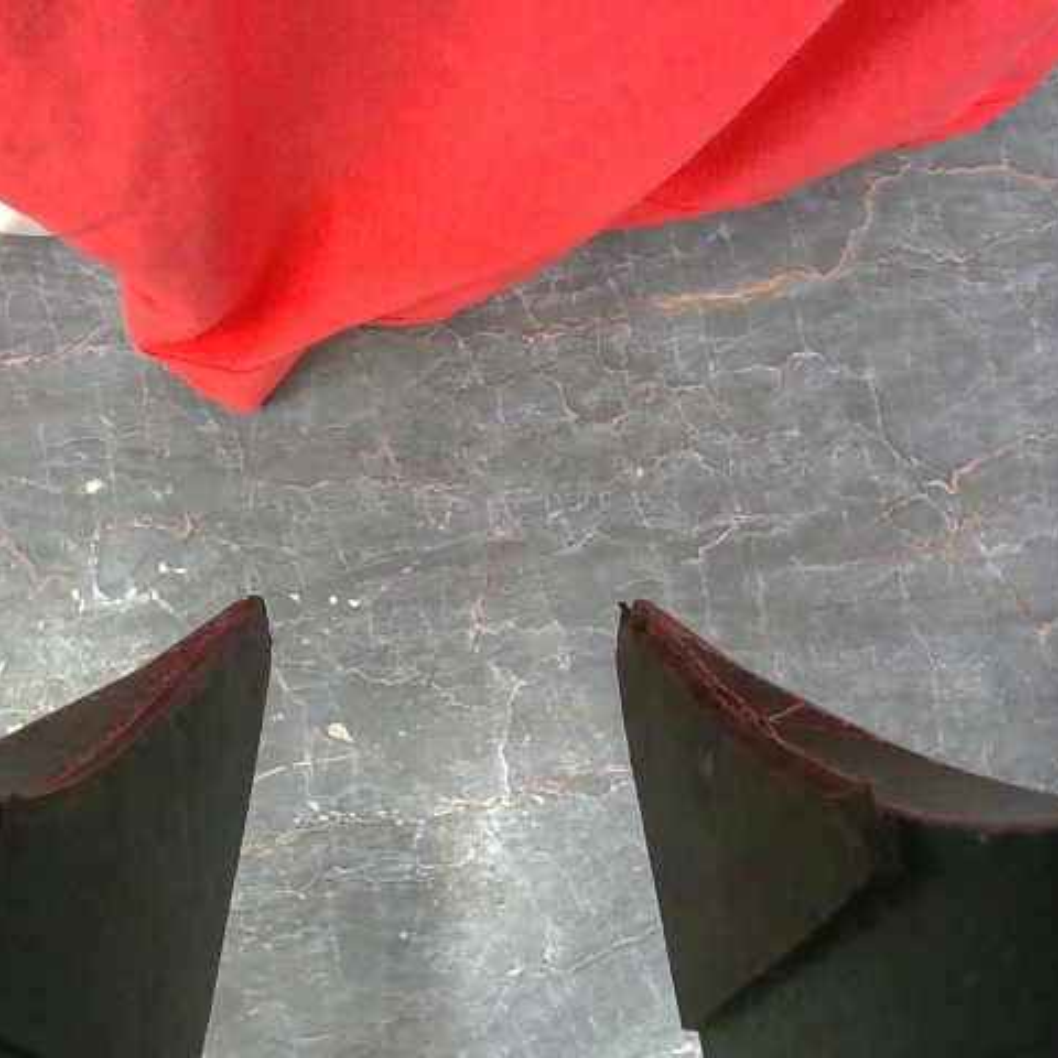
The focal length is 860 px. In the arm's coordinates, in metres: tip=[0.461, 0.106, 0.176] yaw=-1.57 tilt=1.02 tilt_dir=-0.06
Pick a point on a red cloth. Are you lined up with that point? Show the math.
Red cloth: at (287, 170)
Spot straight below the gripper: (402, 634)
Offset right in the image: about -0.031 m
Offset up in the image: about 0.103 m
Image right, in the arm's axes = (cos(yaw), sin(yaw)) = (cos(-1.57), sin(-1.57)) = (0.001, -1.000)
Image up, in the arm's axes = (-sin(yaw), cos(yaw)) = (1.000, 0.001)
Move = offset right * image right + offset up * image up = -0.031 * (0.001, -1.000) + 0.103 * (1.000, 0.001) = (0.103, 0.031) m
New position = tip + move = (0.461, 0.106) + (0.103, 0.031) = (0.564, 0.137) m
Distance to move = sqrt(0.103^2 + 0.031^2) = 0.108 m
Lined up (within 0.02 m)? 0.108 >= 0.02, so no
